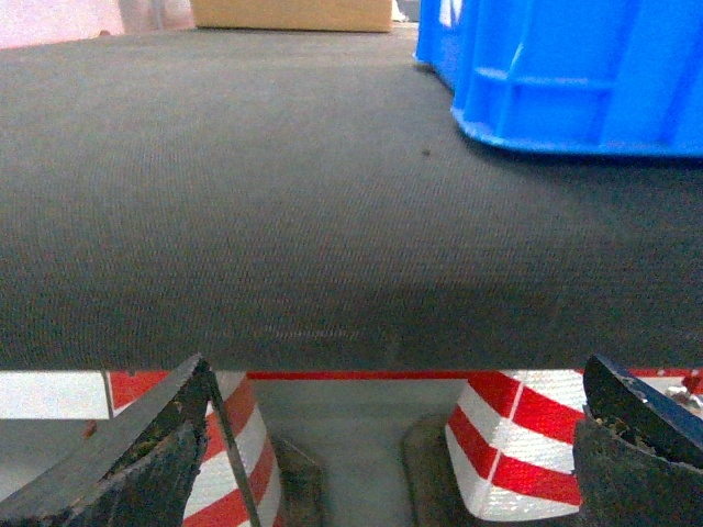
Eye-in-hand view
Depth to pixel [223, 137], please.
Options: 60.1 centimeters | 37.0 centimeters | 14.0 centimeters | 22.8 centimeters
22.8 centimeters
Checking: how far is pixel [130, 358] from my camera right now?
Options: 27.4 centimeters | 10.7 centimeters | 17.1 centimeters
17.1 centimeters
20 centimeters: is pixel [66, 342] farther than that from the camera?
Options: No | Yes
No
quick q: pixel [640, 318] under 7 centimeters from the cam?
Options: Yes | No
No
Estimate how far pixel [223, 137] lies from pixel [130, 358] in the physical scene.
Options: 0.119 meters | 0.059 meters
0.119 meters
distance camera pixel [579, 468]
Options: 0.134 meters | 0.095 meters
0.095 meters
